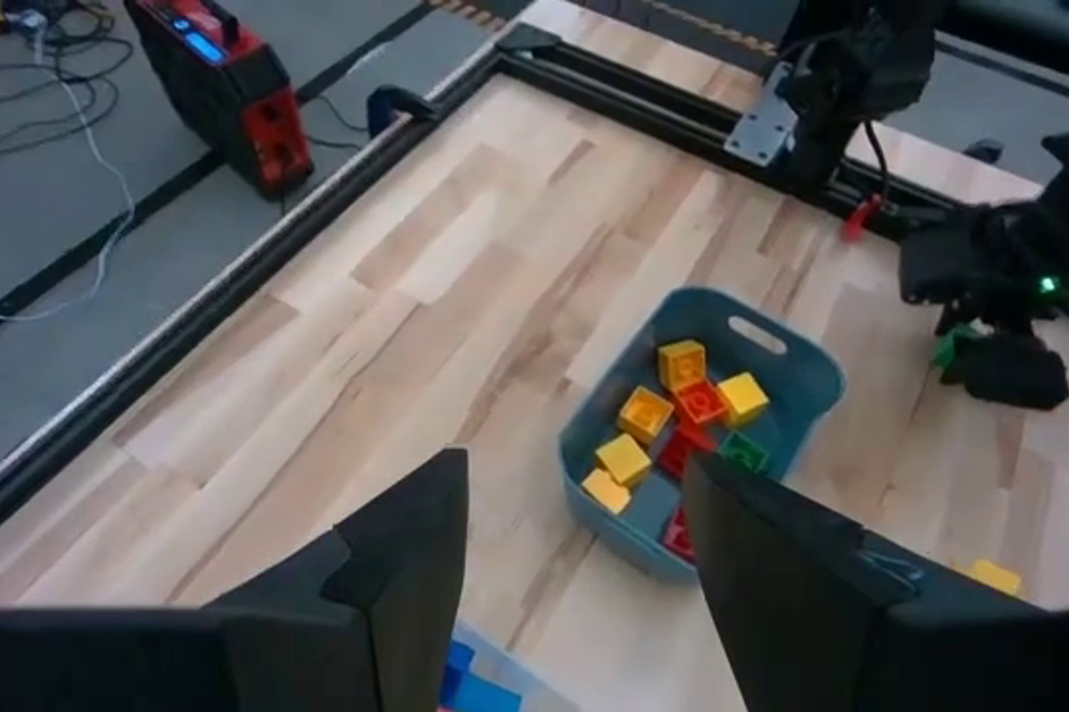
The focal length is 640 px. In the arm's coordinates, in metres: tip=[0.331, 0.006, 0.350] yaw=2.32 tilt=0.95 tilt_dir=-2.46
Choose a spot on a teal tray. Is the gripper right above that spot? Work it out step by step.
Teal tray: at (749, 343)
Going straight down, the gripper lands at: (487, 708)
Error right in the picture ≈ 0.195 m
Error up in the picture ≈ 0.251 m
Picture right, in the arm's axes = (cos(yaw), sin(yaw)) = (cos(2.32), sin(2.32)) = (-0.681, 0.732)
Picture up, in the arm's axes = (-sin(yaw), cos(yaw)) = (-0.732, -0.681)
Move = error right * picture right + error up * picture up = 0.195 * (-0.681, 0.732) + 0.251 * (-0.732, -0.681) = (-0.317, -0.028) m
Goal = tip + move = (0.331, 0.006) + (-0.317, -0.028) = (0.014, -0.022) m
Length of the move = sqrt((-0.317)^2 + (-0.028)^2) = 0.318 m
Lined up (within 0.02 m)? 0.318 >= 0.02, so no
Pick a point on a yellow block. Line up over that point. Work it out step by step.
Yellow block: at (622, 457)
Going straight down, the gripper lands at: (487, 708)
Error right in the picture ≈ 0.091 m
Error up in the picture ≈ 0.160 m
Picture right, in the arm's axes = (cos(yaw), sin(yaw)) = (cos(2.32), sin(2.32)) = (-0.681, 0.732)
Picture up, in the arm's axes = (-sin(yaw), cos(yaw)) = (-0.732, -0.681)
Move = error right * picture right + error up * picture up = 0.091 * (-0.681, 0.732) + 0.160 * (-0.732, -0.681) = (-0.179, -0.042) m
Goal = tip + move = (0.331, 0.006) + (-0.179, -0.042) = (0.152, -0.036) m
Length of the move = sqrt((-0.179)^2 + (-0.042)^2) = 0.184 m
Lined up to begin with (within 0.02 m)? 0.184 >= 0.02, so no
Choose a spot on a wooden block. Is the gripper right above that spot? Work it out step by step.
Wooden block: at (741, 392)
Going straight down, the gripper lands at: (487, 708)
Error right in the picture ≈ 0.190 m
Error up in the picture ≈ 0.218 m
Picture right, in the arm's axes = (cos(yaw), sin(yaw)) = (cos(2.32), sin(2.32)) = (-0.681, 0.732)
Picture up, in the arm's axes = (-sin(yaw), cos(yaw)) = (-0.732, -0.681)
Move = error right * picture right + error up * picture up = 0.190 * (-0.681, 0.732) + 0.218 * (-0.732, -0.681) = (-0.289, -0.009) m
Goal = tip + move = (0.331, 0.006) + (-0.289, -0.009) = (0.042, -0.003) m
Length of the move = sqrt((-0.289)^2 + (-0.009)^2) = 0.289 m
Lined up (within 0.02 m)? 0.289 >= 0.02, so no
